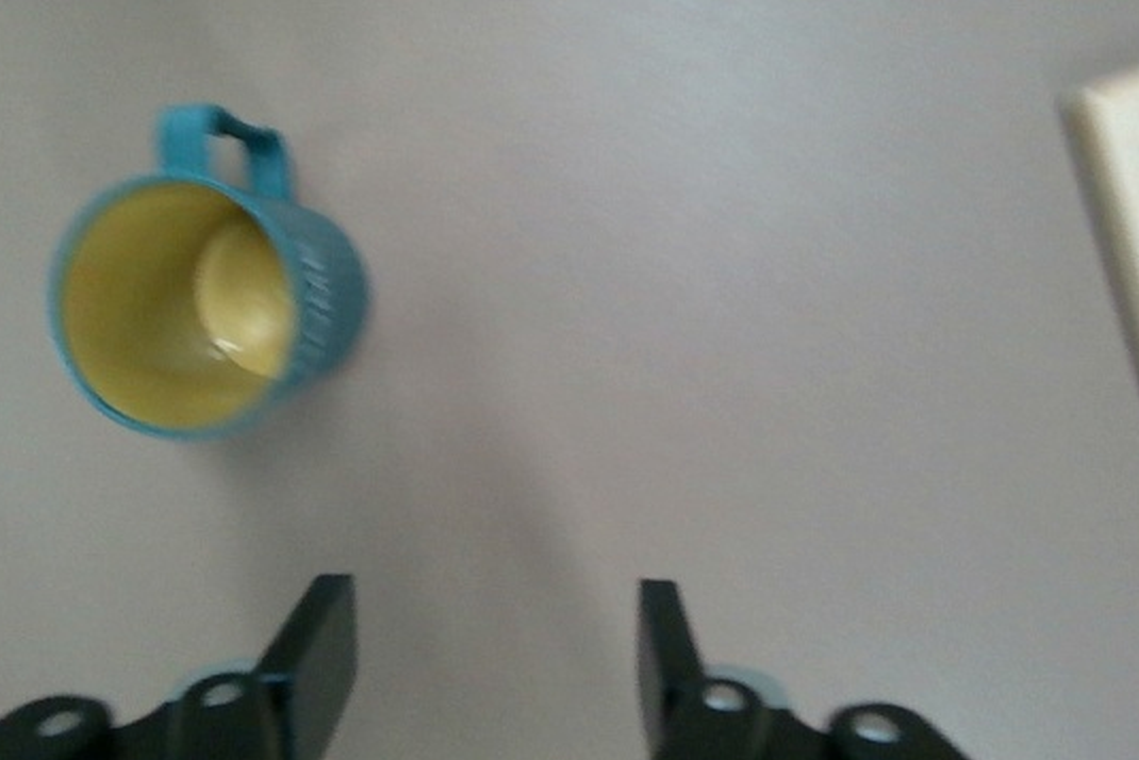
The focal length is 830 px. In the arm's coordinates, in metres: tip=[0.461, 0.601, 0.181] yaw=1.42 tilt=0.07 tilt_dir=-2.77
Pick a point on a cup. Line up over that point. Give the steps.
Cup: pixel (205, 294)
Where the gripper would land: (539, 436)
Gap right in the picture ≈ -0.129 m
Gap up in the picture ≈ 0.061 m
Picture right, in the arm's axes = (cos(yaw), sin(yaw)) = (cos(1.42), sin(1.42)) = (0.150, 0.989)
Picture up, in the arm's axes = (-sin(yaw), cos(yaw)) = (-0.989, 0.150)
Move = gap right · picture right + gap up · picture up = -0.129 · (0.150, 0.989) + 0.061 · (-0.989, 0.150) = (-0.080, -0.118) m
New position = tip + move = (0.461, 0.601) + (-0.080, -0.118) = (0.381, 0.483) m
Distance to move = √((-0.080)² + (-0.118)²) = 0.143 m
Lined up to begin with (within 0.02 m)? 0.143 ≥ 0.02, so no
